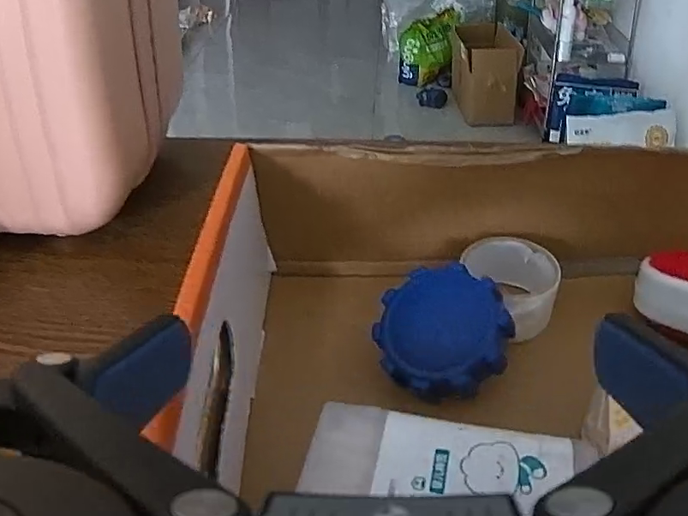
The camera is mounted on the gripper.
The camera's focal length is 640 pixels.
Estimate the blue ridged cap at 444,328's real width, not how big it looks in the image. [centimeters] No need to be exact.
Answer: 5cm.
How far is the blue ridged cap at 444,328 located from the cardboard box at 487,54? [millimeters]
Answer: 1928mm.
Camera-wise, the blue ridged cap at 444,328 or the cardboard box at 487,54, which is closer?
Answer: The blue ridged cap.
